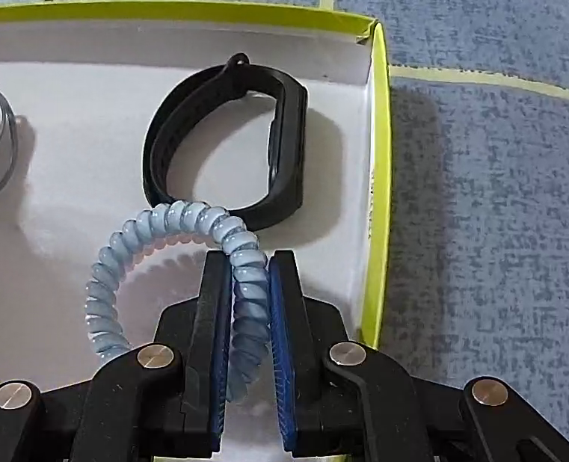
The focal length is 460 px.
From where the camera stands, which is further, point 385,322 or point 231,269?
point 385,322

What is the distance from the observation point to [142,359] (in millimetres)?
76

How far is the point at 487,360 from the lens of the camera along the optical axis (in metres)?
0.127

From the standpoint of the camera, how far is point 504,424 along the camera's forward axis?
2.46 inches

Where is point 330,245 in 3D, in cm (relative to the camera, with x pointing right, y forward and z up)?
(1.5, 14.5, -0.5)

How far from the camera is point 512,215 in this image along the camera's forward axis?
14.7cm

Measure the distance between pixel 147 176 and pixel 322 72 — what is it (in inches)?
3.12

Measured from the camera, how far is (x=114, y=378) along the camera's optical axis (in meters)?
0.070

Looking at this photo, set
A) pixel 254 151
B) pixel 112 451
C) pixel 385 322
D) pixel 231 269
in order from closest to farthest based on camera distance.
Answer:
1. pixel 112 451
2. pixel 231 269
3. pixel 385 322
4. pixel 254 151

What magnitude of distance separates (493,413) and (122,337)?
0.306 feet

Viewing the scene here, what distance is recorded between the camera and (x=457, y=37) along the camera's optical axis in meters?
0.185

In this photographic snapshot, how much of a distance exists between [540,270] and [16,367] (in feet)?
0.568

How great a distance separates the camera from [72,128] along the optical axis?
6.57 inches

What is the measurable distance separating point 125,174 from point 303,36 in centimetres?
8.3

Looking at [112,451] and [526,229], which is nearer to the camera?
[112,451]

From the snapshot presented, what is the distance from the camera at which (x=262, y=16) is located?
6.11 inches

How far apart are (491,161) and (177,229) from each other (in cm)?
11.3

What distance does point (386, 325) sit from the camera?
13.4cm

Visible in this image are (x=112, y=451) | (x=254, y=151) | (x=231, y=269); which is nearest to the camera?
(x=112, y=451)

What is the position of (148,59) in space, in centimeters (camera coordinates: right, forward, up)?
(-5.7, 17.7, 7.1)

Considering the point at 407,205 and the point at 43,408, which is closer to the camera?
the point at 43,408

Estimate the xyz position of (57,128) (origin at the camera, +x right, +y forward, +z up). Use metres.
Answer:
(-0.092, 0.167, 0.039)
